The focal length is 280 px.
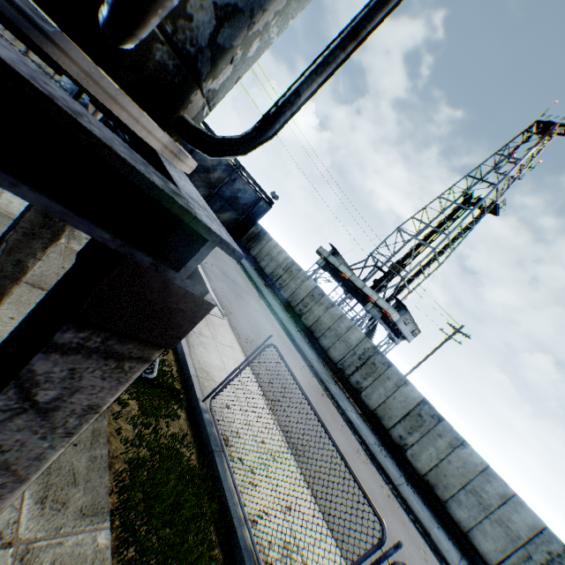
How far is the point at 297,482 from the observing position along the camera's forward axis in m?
6.86

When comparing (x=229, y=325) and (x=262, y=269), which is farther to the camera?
(x=262, y=269)

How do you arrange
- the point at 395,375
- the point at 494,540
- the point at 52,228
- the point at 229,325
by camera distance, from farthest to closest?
the point at 395,375, the point at 494,540, the point at 229,325, the point at 52,228

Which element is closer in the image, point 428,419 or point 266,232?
point 428,419

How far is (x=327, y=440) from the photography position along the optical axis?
34.9 feet

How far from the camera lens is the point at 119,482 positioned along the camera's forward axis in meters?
3.87

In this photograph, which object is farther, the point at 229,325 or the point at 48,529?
the point at 229,325

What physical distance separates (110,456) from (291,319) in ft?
62.0

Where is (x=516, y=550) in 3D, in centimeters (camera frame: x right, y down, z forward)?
(952, 1093, 1152)

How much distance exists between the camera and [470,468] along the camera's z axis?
13336 millimetres

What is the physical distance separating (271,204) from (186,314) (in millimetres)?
30409

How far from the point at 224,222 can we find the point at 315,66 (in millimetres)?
28203

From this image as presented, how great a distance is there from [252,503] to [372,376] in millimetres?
13920

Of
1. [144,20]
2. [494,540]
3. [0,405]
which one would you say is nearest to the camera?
[144,20]

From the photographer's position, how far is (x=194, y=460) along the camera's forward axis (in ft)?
17.2

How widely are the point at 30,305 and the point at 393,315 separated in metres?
27.8

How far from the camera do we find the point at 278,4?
51.5 inches

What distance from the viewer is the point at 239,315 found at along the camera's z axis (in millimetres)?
13867

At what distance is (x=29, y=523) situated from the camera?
2844 mm

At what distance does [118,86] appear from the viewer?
1108 mm

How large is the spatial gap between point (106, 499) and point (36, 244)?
3200 mm

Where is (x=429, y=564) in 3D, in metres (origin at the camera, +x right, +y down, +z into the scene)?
(4.90, 9.40, 9.41)

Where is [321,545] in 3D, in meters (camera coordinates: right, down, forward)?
(0.81, 5.44, 5.85)
